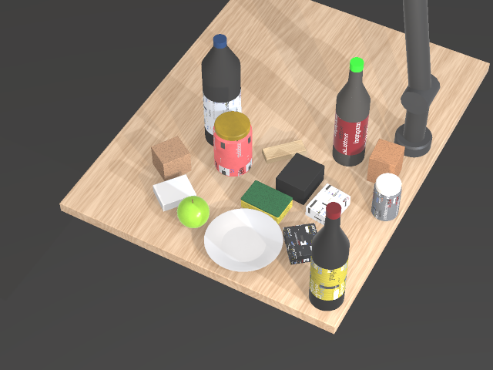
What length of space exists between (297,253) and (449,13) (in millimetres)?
2135

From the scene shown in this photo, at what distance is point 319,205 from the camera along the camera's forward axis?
99.40 inches

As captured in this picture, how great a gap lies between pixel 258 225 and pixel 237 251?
8.3 cm

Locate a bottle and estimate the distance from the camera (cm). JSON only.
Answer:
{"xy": [351, 118], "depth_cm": 251.3}

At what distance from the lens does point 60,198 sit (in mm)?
3743

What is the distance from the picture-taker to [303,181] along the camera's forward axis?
2.545 m

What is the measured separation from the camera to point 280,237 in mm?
2484

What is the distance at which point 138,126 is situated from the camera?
2.726 m

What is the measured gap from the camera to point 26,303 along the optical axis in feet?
11.411

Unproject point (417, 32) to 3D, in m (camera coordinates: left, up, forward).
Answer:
(-0.363, 0.322, 2.392)

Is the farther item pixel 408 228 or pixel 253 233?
pixel 408 228

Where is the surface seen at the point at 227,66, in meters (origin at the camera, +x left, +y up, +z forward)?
(0.042, 0.261, 2.493)

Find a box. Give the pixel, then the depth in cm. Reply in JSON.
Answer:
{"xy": [385, 159], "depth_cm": 254.4}

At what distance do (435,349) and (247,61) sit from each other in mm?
1096

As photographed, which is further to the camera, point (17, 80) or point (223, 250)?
point (17, 80)

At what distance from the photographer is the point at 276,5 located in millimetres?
3003

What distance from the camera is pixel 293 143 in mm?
2662

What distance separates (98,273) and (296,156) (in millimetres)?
1168

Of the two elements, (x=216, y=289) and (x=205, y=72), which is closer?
(x=205, y=72)
